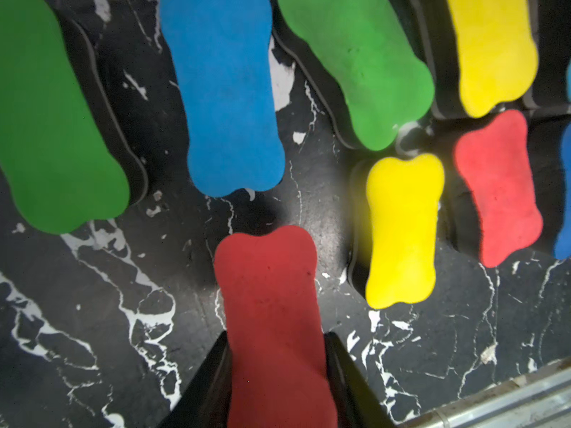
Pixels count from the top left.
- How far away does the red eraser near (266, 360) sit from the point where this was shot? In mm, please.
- around 80 mm
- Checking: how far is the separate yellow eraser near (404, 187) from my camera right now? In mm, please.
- around 108 mm
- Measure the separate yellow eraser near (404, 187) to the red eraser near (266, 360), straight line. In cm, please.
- around 8.7 cm
